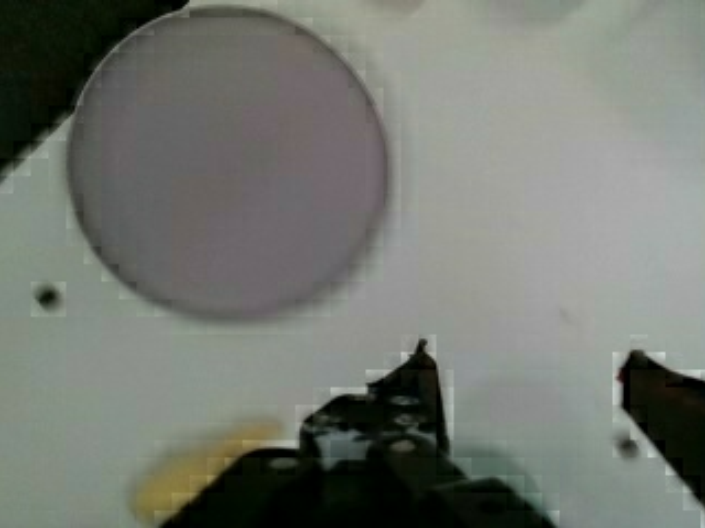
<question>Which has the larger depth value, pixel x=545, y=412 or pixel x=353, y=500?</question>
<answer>Pixel x=545, y=412.</answer>
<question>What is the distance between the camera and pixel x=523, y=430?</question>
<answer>Approx. 52.7 centimetres.</answer>
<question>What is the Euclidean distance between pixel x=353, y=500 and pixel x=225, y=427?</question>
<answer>Approx. 44.7 centimetres.</answer>
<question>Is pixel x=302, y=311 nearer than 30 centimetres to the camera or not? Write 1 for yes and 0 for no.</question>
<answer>0</answer>
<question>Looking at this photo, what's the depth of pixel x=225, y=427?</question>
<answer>Approx. 53.2 centimetres.</answer>
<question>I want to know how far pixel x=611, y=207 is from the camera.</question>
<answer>Approx. 52.8 centimetres.</answer>
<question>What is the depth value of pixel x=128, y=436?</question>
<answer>Approx. 53.5 centimetres.</answer>
